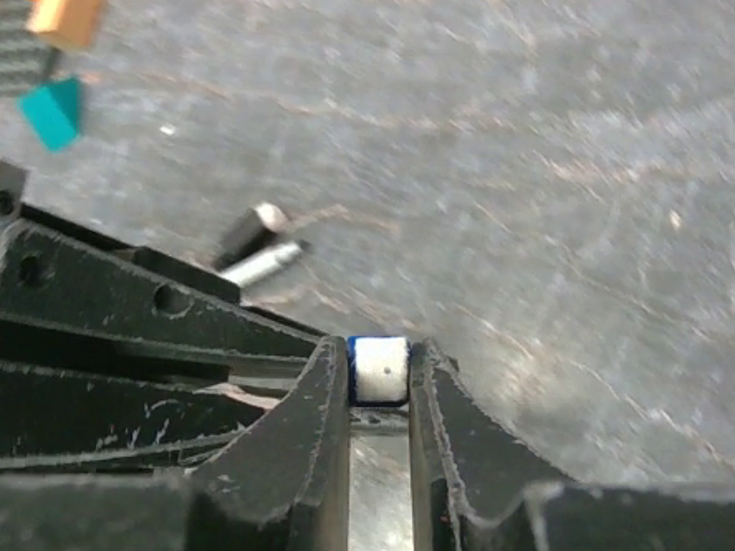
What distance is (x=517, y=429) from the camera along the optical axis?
258 millimetres

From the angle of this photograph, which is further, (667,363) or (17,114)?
(17,114)

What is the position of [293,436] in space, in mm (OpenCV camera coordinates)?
(-9, 21, 93)

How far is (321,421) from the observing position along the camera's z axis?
9.8 cm

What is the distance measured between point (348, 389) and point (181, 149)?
29.0 centimetres

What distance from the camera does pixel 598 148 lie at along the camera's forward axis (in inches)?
10.68

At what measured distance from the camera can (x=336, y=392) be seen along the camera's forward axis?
11.0 cm

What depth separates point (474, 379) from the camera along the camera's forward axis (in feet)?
0.888

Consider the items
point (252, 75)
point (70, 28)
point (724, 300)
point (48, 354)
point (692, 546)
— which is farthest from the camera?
point (70, 28)

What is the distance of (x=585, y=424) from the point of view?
0.810ft

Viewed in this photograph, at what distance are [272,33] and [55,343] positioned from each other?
0.830ft

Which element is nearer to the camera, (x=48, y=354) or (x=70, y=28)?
(x=48, y=354)

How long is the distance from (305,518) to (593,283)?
0.712ft

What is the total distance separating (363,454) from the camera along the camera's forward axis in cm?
28.5

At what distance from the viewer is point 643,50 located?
0.895 ft

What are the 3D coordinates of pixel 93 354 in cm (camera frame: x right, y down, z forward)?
(-6.5, 1.9, 17.2)

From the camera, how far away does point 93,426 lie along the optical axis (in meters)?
0.164

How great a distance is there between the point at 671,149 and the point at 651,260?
43mm

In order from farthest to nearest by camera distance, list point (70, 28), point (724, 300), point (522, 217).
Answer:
point (70, 28)
point (522, 217)
point (724, 300)

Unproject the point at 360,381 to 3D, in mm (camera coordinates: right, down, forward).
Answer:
(-1, 19, 130)

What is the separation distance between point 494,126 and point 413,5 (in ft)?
0.268

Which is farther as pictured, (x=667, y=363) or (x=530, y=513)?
(x=667, y=363)

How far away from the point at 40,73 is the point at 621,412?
40.2cm
